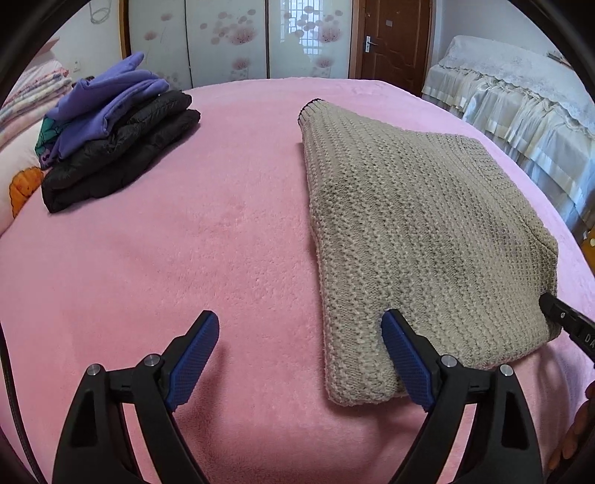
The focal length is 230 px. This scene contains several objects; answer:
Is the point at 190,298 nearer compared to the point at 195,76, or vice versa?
the point at 190,298

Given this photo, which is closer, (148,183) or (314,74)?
(148,183)

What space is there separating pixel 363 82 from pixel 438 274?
1.20 m

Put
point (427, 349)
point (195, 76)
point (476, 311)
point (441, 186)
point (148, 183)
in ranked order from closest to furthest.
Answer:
point (427, 349)
point (476, 311)
point (441, 186)
point (148, 183)
point (195, 76)

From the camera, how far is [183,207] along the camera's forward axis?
0.603ft

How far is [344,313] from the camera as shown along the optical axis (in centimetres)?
11.0

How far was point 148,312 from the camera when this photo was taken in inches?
4.86

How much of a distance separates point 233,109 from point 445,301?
0.56m

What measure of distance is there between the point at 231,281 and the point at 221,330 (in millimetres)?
32

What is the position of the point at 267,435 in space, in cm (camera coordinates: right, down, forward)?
(-1.4, 8.7, 8.3)

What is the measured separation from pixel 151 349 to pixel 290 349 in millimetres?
83

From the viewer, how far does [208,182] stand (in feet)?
0.69

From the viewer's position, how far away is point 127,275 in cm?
14.0

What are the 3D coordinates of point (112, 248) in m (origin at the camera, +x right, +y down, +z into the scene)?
(-0.165, -0.004, 0.157)

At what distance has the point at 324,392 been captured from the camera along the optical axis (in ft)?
0.32

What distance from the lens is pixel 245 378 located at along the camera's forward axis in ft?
0.34

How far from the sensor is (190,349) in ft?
0.24

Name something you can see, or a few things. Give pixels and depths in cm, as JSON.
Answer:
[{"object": "pink blanket", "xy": [193, 238], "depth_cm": 16.0}, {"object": "folded beige knit sweater", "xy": [417, 238], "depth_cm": 12.5}]
